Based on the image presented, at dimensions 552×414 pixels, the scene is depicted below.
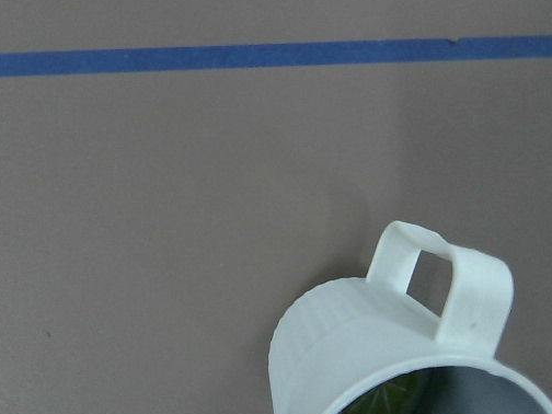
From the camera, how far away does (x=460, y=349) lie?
0.159m

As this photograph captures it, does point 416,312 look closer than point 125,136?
Yes

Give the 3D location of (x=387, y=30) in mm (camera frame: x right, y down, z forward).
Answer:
(49, -78, 228)

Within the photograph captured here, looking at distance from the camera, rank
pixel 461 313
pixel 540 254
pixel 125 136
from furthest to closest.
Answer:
pixel 540 254
pixel 125 136
pixel 461 313

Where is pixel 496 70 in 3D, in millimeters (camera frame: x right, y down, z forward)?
(100, -62, 235)

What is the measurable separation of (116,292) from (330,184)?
109 mm

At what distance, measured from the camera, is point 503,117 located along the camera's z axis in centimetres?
23.7

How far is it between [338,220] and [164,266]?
8.2 cm

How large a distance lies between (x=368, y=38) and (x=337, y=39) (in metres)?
0.014

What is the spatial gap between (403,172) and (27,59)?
17.3cm

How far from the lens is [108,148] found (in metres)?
0.222

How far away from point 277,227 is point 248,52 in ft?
0.259

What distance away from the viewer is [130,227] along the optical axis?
22.6 cm

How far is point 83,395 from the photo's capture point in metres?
0.233

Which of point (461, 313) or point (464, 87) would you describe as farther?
point (464, 87)

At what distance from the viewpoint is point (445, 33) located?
230 millimetres

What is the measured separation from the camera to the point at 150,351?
0.234 metres

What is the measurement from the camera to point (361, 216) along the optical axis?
236 mm

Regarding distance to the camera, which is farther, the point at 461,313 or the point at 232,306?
the point at 232,306

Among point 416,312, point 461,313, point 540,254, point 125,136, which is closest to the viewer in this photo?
point 461,313

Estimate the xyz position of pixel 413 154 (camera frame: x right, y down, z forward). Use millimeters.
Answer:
(63, -24, 235)

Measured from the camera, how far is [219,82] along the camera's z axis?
223 mm

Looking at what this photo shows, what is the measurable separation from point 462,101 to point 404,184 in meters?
0.046
